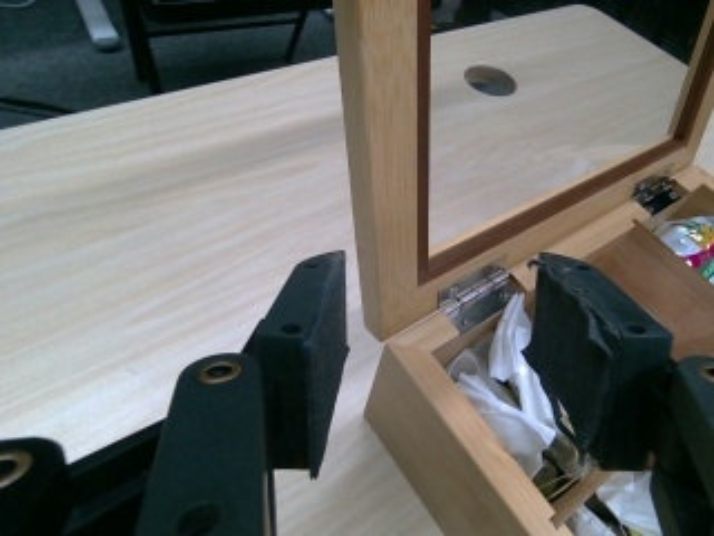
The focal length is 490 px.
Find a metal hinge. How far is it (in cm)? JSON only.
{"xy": [476, 298], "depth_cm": 19.8}
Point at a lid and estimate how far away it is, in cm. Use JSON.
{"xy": [518, 115], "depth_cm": 18.4}
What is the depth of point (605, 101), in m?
0.213
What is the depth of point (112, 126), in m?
0.328
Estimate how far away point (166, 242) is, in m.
0.278
